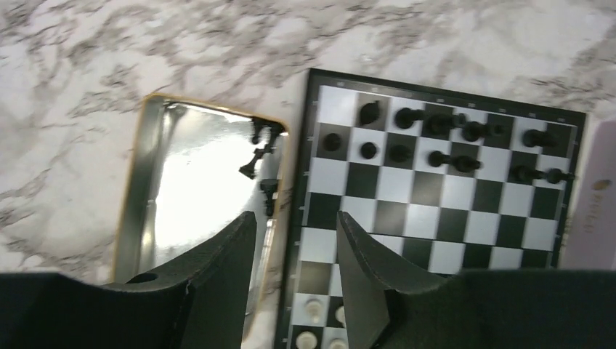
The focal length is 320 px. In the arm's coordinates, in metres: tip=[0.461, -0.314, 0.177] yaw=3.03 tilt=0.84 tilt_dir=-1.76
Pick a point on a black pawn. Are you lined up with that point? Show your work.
Black pawn: pixel (368, 148)
Spot straight below the gripper: (287, 193)
Offset right in the picture ≈ 0.073 m
Offset up in the picture ≈ 0.041 m
Picture right, in the arm's axes = (cos(yaw), sin(yaw)) = (cos(3.03), sin(3.03)) = (-0.994, 0.111)
Picture up, in the arm's axes = (-sin(yaw), cos(yaw)) = (-0.111, -0.994)
Move = offset right × picture right + offset up × picture up = 0.073 × (-0.994, 0.111) + 0.041 × (-0.111, -0.994) = (-0.077, -0.033) m
New position = tip + move = (0.461, -0.314) + (-0.077, -0.033) = (0.384, -0.347) m
Length of the move = √((-0.077)² + (-0.033)²) = 0.084 m
Lined up (within 0.02 m)? 0.084 ≥ 0.02, so no
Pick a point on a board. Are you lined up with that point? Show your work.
Board: pixel (460, 218)
Spot straight below the gripper: (287, 193)
Offset right in the picture ≈ 0.168 m
Offset up in the picture ≈ -0.024 m
Picture right, in the arm's axes = (cos(yaw), sin(yaw)) = (cos(3.03), sin(3.03)) = (-0.994, 0.111)
Picture up, in the arm's axes = (-sin(yaw), cos(yaw)) = (-0.111, -0.994)
Move = offset right × picture right + offset up × picture up = 0.168 × (-0.994, 0.111) + (-0.024) × (-0.111, -0.994) = (-0.164, 0.043) m
New position = tip + move = (0.461, -0.314) + (-0.164, 0.043) = (0.297, -0.271) m
Length of the move = √((-0.164)² + 0.043²) = 0.170 m
Lined up (within 0.02 m)? 0.170 ≥ 0.02, so no
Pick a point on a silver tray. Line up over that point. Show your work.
Silver tray: pixel (189, 189)
Spot straight below the gripper: (287, 193)
Offset right in the picture ≈ -0.091 m
Offset up in the picture ≈ 0.004 m
Picture right, in the arm's axes = (cos(yaw), sin(yaw)) = (cos(3.03), sin(3.03)) = (-0.994, 0.111)
Picture up, in the arm's axes = (-sin(yaw), cos(yaw)) = (-0.111, -0.994)
Move = offset right × picture right + offset up × picture up = -0.091 × (-0.994, 0.111) + 0.004 × (-0.111, -0.994) = (0.090, -0.014) m
New position = tip + move = (0.461, -0.314) + (0.090, -0.014) = (0.551, -0.328) m
Length of the move = √(0.090² + (-0.014)²) = 0.091 m
Already lined up (within 0.02 m)? 0.091 ≥ 0.02, so no
